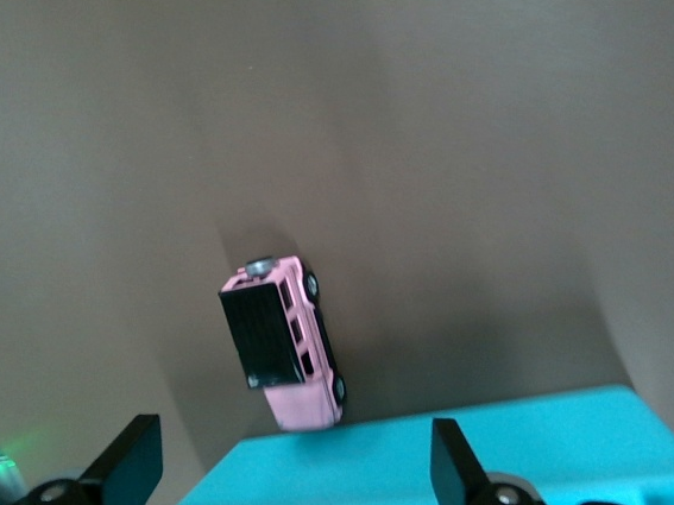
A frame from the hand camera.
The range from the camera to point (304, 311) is 0.312 m.
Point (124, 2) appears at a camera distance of 0.318 m.
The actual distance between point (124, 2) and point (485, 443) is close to 0.374 m.
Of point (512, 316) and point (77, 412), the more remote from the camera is point (77, 412).
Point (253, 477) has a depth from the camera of 0.313 m.
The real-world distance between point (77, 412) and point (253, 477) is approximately 0.210 m.
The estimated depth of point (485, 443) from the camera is 0.267 m.
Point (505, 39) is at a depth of 0.265 m.
